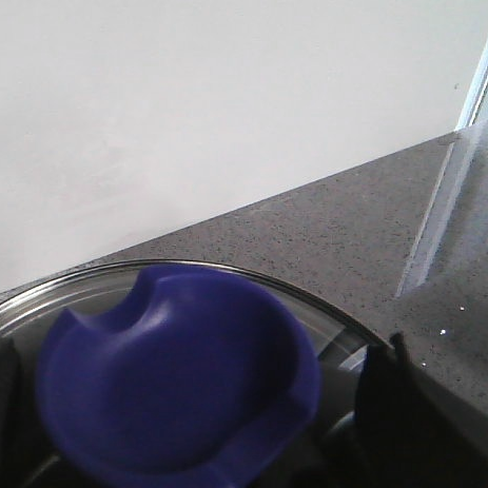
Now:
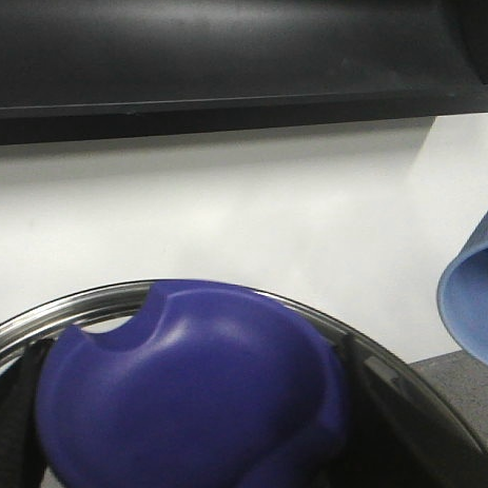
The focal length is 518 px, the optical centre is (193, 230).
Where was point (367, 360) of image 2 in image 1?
on the gripper
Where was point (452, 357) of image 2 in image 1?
[285, 196]
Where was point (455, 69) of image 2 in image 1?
out of view
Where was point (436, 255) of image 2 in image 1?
[260, 67]
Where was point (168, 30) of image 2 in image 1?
out of view
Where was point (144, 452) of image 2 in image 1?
moved
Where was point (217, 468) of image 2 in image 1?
moved
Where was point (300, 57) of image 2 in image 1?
out of view
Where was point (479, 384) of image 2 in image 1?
[310, 220]
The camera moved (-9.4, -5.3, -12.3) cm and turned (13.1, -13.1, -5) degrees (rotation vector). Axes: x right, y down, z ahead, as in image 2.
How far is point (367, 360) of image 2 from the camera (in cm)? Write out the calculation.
Same point in image 1: it moves with the camera, so can't triangulate
Depth ≈ 10.5 cm
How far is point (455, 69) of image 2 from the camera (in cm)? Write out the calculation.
Same point in image 1: out of view, so can't triangulate
Depth ≈ 41.0 cm
